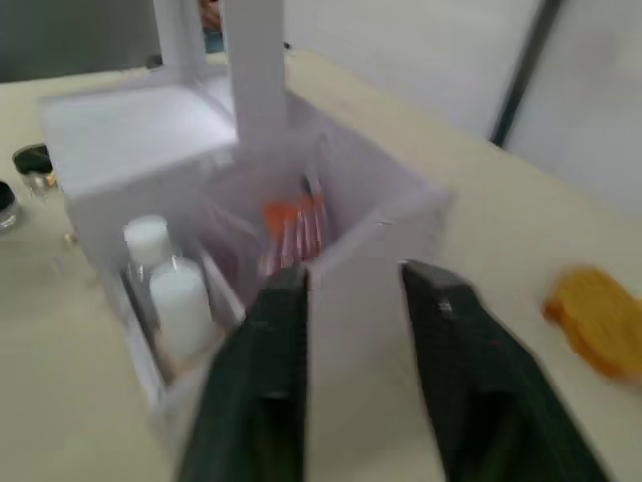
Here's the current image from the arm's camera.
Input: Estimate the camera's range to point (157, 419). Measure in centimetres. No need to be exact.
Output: 20
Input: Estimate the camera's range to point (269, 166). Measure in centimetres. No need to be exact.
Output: 29
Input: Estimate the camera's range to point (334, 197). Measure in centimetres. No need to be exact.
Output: 31
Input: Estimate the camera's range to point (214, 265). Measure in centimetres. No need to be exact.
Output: 24
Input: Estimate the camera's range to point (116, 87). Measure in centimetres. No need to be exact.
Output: 34
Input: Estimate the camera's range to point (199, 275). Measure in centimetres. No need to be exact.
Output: 18
